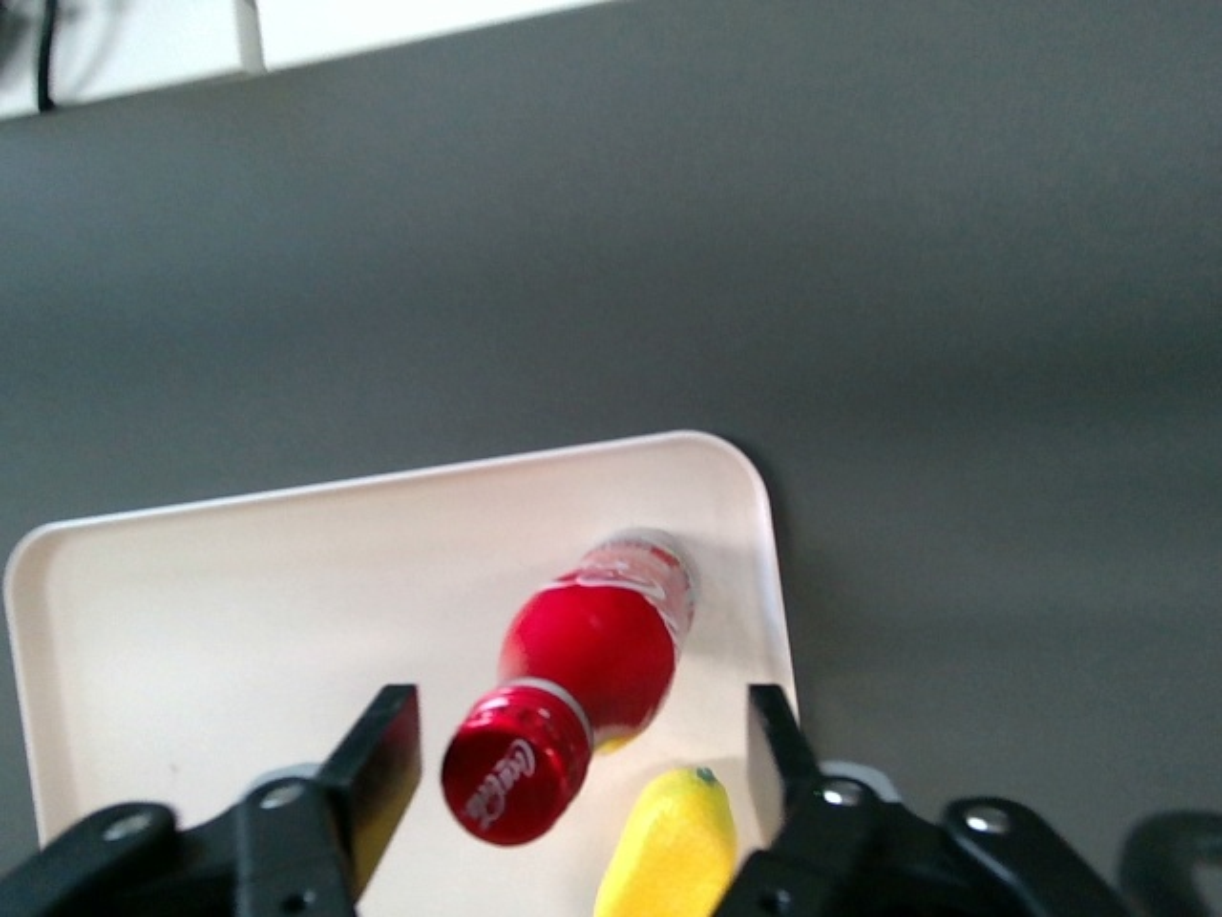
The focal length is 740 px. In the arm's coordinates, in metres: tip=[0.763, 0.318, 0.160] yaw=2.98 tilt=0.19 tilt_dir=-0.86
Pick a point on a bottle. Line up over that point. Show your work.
Bottle: at (592, 648)
Spot straight below the gripper: (573, 712)
Offset right in the picture ≈ 0.000 m
Offset up in the picture ≈ 0.008 m
Picture right, in the arm's axes = (cos(yaw), sin(yaw)) = (cos(2.98), sin(2.98)) = (-0.987, 0.161)
Picture up, in the arm's axes = (-sin(yaw), cos(yaw)) = (-0.161, -0.987)
Move = offset right × picture right + offset up × picture up = 0.000 × (-0.987, 0.161) + 0.008 × (-0.161, -0.987) = (-0.001, -0.008) m
Target = tip + move = (0.763, 0.318) + (-0.001, -0.008) = (0.762, 0.310) m
Distance to move = √((-0.001)² + (-0.008)²) = 0.008 m
Lined up already (within 0.02 m)? 0.008 < 0.02, so yes
